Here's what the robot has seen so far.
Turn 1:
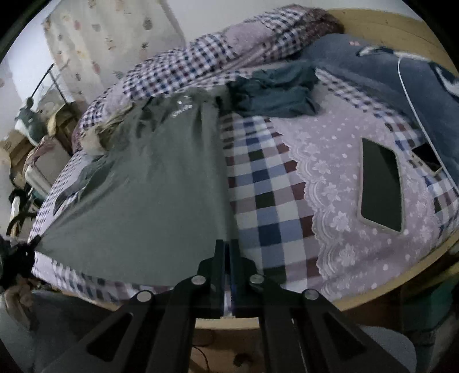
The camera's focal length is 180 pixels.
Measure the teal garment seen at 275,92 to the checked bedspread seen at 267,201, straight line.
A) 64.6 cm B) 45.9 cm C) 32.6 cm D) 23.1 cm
C
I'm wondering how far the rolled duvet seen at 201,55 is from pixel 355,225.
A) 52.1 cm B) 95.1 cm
B
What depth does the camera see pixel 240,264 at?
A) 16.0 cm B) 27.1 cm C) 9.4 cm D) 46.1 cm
C
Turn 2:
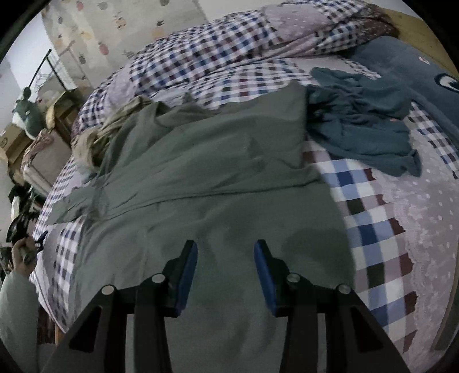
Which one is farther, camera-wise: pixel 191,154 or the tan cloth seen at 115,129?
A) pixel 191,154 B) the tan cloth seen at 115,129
B
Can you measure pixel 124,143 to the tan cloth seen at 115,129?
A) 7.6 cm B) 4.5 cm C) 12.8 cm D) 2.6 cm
A
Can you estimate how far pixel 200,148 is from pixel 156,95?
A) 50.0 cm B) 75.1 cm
A
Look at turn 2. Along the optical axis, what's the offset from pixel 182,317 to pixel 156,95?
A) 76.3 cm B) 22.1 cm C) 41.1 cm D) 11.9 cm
C
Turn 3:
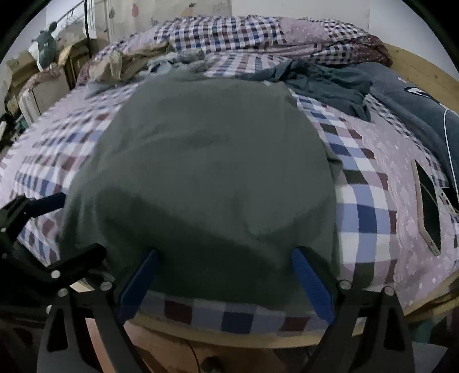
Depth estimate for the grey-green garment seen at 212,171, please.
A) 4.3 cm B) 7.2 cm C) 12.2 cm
C
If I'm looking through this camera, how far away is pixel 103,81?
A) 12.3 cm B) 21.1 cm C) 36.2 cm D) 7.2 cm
C
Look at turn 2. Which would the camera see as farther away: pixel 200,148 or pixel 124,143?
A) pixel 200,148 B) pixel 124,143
B
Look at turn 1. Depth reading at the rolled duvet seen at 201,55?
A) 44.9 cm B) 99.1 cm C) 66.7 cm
C
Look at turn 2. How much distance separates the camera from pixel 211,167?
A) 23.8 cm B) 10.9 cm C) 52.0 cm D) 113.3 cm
A
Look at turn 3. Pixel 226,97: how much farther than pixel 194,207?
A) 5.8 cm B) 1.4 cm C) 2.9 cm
A
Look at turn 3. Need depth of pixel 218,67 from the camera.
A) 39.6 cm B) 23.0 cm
A
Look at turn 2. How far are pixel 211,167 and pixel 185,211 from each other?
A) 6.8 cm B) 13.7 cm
A
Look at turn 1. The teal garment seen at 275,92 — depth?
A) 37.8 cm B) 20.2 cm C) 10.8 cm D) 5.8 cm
A
